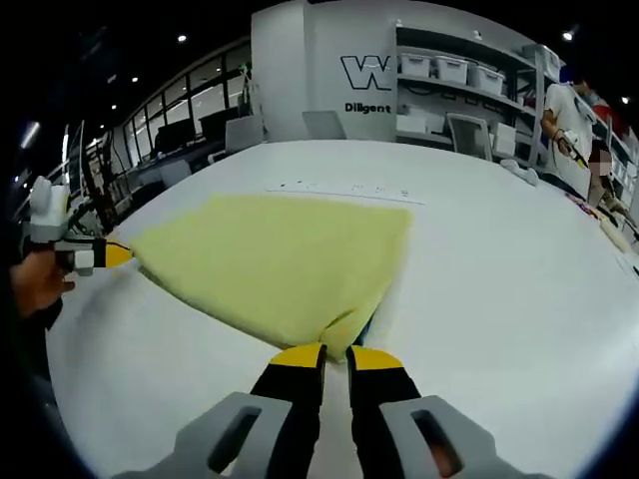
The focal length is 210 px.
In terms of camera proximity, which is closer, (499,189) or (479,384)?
(479,384)

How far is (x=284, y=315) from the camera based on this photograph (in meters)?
0.153

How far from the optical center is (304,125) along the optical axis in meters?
2.040

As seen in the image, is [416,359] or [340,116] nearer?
[416,359]

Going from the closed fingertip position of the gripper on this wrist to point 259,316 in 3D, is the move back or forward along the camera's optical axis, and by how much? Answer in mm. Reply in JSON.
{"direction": "forward", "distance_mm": 24}

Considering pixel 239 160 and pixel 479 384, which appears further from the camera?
pixel 239 160

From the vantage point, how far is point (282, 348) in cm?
13.6

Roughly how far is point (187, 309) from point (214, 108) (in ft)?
13.580

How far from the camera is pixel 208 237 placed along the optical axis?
24.7 centimetres

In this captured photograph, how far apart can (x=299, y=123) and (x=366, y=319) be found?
2.431 metres

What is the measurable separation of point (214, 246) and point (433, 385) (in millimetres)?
261

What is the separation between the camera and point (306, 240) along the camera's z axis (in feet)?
0.753

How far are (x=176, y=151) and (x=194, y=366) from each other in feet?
9.507

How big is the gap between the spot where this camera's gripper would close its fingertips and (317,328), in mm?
26

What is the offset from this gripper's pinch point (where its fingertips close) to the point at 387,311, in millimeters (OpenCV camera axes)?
(32, -7, 30)

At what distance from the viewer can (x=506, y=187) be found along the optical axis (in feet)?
1.360

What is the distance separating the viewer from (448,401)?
3.68 inches

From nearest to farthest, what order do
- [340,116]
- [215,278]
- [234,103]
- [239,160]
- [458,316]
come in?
1. [458,316]
2. [215,278]
3. [239,160]
4. [340,116]
5. [234,103]

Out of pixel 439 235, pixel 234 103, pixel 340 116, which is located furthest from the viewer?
pixel 234 103

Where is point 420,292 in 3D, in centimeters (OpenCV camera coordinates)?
(7.7, 3.7, 17.0)

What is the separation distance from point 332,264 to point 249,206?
7.82 inches

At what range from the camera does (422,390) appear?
4.08 inches

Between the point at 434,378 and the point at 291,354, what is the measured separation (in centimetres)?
9.6

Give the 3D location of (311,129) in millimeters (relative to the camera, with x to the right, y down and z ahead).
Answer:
(-183, -1035, 1583)

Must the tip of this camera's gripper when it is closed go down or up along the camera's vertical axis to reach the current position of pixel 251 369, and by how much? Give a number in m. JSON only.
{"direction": "down", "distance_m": 0.027}

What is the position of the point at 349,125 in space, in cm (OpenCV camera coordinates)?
(20.6, -147.4, 216.6)

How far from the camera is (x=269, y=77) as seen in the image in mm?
1728
